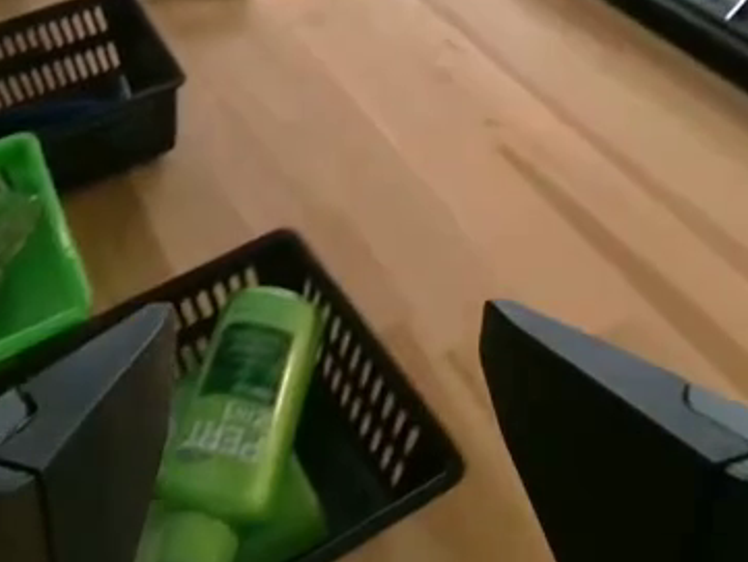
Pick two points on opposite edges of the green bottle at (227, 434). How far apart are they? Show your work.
Real size ≈ 3.6 cm
Endpoints: (181, 419), (287, 454)
Size in the image = √((287 - 181)² + (454 - 419)²) = 112 px
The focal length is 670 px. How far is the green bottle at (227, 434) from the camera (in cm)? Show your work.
Distance from the camera = focal length × real size / size in the image = 670 × 3.6 / 112 = 21.5 cm
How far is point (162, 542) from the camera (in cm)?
19.9
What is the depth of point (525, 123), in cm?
36.5
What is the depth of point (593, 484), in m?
0.07
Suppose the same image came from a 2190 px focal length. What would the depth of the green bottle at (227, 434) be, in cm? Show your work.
Distance from the camera = focal length × real size / size in the image = 2190 × 3.6 / 112 = 70.4 cm
